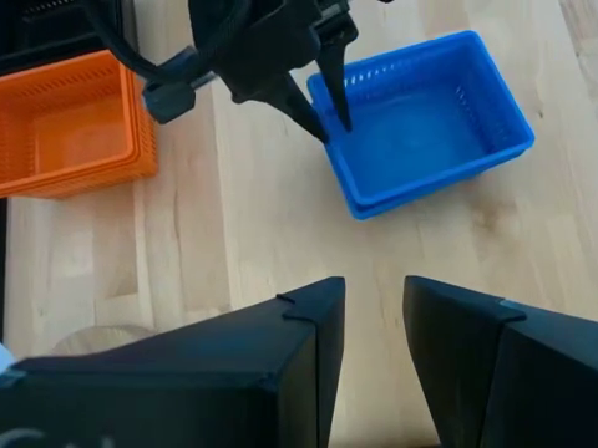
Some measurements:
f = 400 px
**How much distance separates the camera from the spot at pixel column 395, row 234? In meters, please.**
The depth is 0.385 m.

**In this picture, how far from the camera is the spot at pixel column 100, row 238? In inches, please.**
Roughly 17.3 in.

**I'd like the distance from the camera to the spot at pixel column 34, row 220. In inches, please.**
About 18.1 in from the camera.

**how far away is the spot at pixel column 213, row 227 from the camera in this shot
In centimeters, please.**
Its depth is about 42.0 cm.

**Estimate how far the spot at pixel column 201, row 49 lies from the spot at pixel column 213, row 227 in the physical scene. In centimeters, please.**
Just about 20.6 cm.

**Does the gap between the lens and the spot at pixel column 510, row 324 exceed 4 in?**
No

